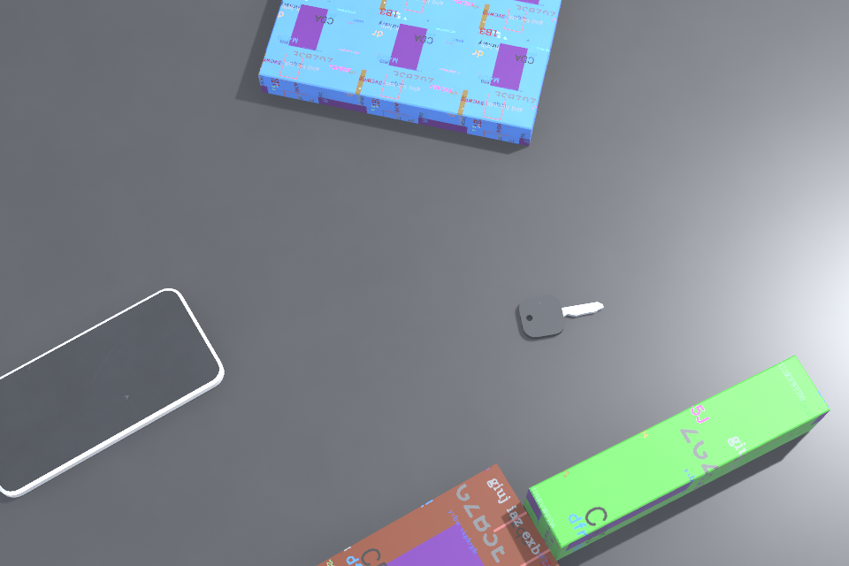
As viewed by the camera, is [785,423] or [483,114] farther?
[483,114]

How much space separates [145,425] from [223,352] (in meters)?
0.06

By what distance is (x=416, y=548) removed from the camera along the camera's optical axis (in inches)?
29.33

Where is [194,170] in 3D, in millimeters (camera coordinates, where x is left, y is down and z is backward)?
(150, -73, -858)

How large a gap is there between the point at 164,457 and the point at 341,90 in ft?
0.85

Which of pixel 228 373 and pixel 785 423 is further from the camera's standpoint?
pixel 228 373

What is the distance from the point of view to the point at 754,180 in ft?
2.81

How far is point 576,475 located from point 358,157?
0.854 ft

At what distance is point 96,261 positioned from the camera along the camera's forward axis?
2.735ft

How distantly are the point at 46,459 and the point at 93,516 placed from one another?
0.04m

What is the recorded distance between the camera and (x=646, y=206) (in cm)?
84.8

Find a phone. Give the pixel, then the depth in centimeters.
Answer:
[101,389], 79.3 centimeters

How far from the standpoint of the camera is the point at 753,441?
2.442 feet

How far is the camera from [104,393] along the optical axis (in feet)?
2.60

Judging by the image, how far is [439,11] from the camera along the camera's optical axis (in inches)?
34.53

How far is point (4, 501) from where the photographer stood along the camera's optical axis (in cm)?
77.5

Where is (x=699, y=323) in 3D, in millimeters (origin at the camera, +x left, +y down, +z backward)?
(-171, 25, -817)

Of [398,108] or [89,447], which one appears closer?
[89,447]
